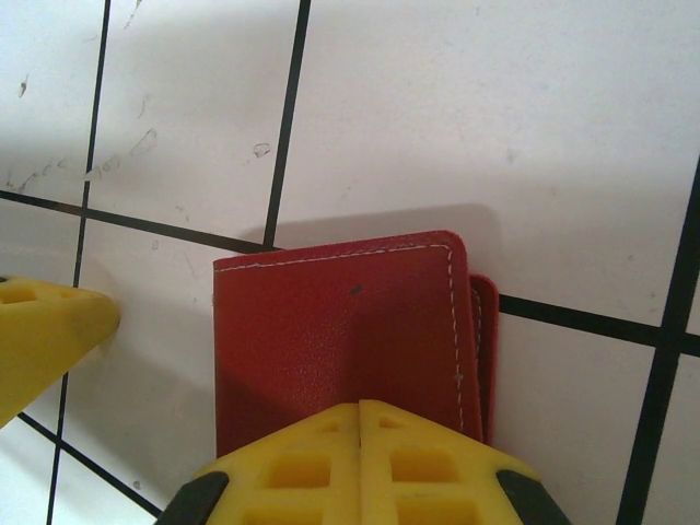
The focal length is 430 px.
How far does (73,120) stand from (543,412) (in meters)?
0.205

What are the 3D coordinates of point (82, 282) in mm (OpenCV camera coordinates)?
(-111, 7, 178)

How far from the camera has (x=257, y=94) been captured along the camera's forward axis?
132 millimetres

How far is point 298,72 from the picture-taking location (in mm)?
124

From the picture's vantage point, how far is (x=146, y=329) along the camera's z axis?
15.7cm

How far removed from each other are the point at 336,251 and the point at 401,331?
24 millimetres

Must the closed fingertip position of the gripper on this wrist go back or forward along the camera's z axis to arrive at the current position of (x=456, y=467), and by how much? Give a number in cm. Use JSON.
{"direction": "back", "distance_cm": 2.7}

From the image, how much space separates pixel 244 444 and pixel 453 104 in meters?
0.102

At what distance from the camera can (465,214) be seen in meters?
0.100

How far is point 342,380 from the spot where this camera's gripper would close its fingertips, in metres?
0.011

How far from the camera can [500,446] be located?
96 mm

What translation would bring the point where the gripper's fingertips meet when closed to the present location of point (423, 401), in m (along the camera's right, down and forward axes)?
(0.013, -0.006, -0.003)

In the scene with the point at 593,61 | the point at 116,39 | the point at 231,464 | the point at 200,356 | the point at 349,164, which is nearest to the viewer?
the point at 231,464

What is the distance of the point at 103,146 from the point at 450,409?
165 millimetres

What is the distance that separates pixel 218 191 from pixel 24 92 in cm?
14.0

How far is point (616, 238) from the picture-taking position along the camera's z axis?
85 mm

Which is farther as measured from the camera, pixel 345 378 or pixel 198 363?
pixel 198 363

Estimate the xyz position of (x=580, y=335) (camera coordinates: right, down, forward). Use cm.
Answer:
(4.8, 1.4, 8.9)

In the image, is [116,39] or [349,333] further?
[116,39]

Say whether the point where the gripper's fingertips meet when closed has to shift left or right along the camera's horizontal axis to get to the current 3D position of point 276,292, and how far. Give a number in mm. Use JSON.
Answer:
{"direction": "left", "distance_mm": 21}

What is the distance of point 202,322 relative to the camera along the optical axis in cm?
14.3

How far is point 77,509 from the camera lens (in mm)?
179

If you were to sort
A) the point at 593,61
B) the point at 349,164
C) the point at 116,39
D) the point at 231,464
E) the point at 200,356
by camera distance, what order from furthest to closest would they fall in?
the point at 116,39 > the point at 200,356 > the point at 349,164 > the point at 593,61 > the point at 231,464

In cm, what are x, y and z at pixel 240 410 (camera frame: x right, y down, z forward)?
(-2.9, 3.9, 11.6)

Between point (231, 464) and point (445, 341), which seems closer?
point (231, 464)

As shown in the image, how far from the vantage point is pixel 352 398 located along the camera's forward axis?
0.098 meters
